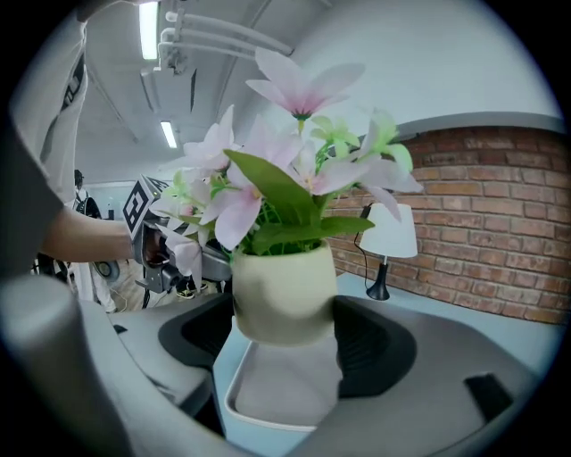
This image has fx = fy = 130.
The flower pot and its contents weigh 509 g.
Prompt: Has the point at (265, 318) got more than 3 cm of space between it and the camera?
Response: yes

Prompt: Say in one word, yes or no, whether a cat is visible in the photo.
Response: No

Prompt: Judging by depth only, is the pot at (284, 290) nearer to the viewer than the point at (167, 286)?
Response: yes

Prompt: How far off is the point at (270, 341) from whoever took this picture in cm?
Response: roughly 6.7 cm

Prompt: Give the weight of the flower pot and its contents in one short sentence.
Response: The flower pot and its contents weigh 509 g.

Prompt: What's the camera depth reading for the point at (273, 311) in cm?
Response: roughly 6.7 cm

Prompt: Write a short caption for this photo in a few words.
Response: Gripper holding potted pink flowers

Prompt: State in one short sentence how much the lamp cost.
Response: The photo doesn't show what the lamp cost, so I can't tell.

